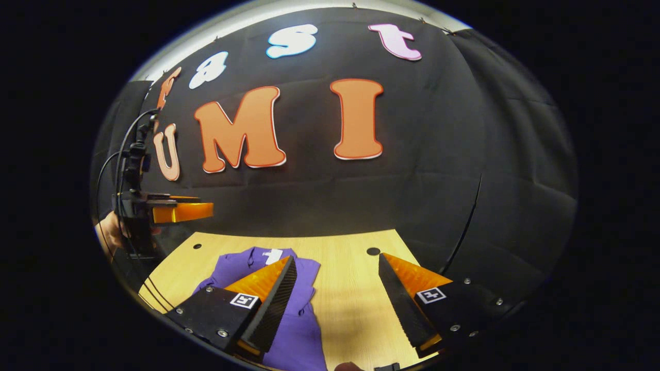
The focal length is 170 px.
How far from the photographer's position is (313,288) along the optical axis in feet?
1.346

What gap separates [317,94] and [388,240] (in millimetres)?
674

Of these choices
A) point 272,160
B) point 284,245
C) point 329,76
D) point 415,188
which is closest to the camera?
point 329,76

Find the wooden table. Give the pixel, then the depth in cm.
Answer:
[350, 288], 40.9 cm

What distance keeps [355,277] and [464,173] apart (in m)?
0.611

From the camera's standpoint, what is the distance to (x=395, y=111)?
450 mm

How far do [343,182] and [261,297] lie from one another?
1.718ft

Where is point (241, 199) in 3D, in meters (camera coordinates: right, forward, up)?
(-0.361, 0.604, -0.039)

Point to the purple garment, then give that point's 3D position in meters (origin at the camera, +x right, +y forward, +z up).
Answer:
(304, 290), at (-0.076, 0.405, -0.334)

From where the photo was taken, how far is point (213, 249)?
60.4cm

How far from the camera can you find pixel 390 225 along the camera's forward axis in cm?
70.5

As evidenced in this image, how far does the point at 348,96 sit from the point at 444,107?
36.0cm

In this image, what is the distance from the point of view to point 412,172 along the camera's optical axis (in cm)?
56.4

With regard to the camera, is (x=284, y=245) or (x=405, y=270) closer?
(x=405, y=270)

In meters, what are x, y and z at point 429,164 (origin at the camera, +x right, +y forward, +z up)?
(0.369, 0.535, 0.112)

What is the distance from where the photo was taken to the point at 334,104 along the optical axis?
439 millimetres

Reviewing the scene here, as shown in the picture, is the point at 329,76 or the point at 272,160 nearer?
the point at 329,76

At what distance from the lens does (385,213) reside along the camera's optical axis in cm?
66.6

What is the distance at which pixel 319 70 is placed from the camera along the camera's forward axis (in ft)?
1.251
